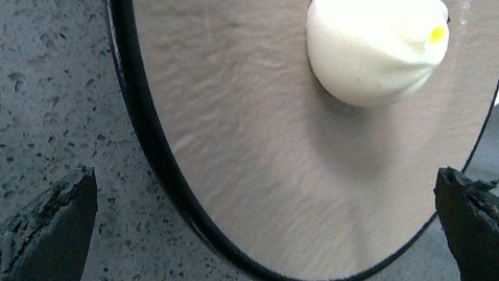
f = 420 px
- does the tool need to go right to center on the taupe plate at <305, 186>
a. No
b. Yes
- b.
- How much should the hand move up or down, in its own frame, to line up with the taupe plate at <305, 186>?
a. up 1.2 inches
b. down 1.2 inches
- b.
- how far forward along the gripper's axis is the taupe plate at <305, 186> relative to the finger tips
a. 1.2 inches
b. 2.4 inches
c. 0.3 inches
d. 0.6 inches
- a.
